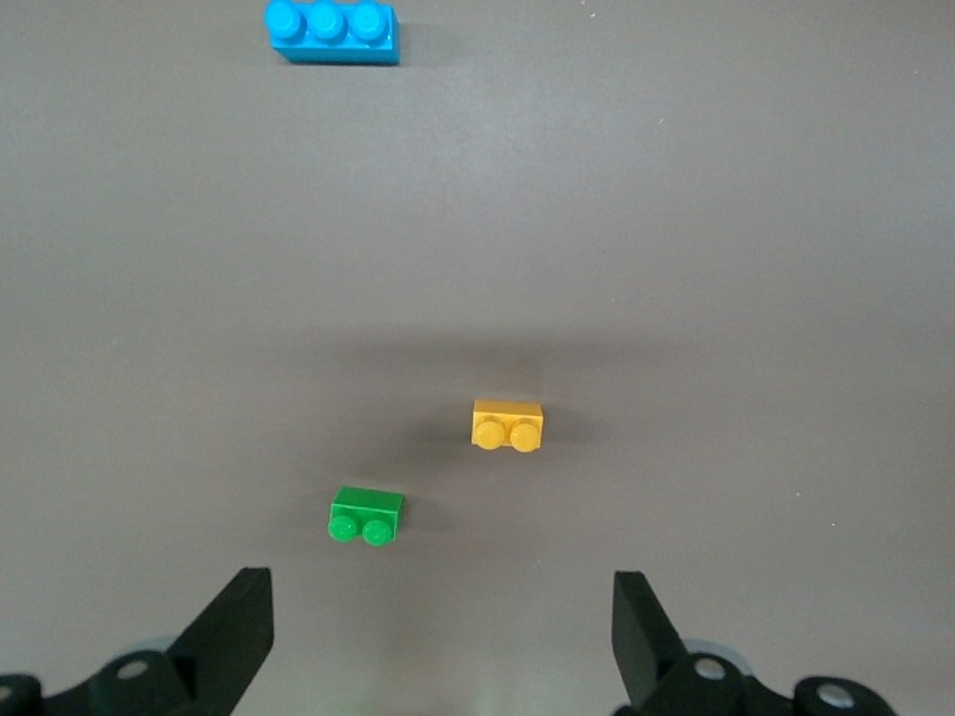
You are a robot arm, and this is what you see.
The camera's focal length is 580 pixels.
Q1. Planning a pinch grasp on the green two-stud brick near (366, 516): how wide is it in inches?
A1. 2.6

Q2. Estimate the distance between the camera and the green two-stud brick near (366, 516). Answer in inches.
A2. 21.1

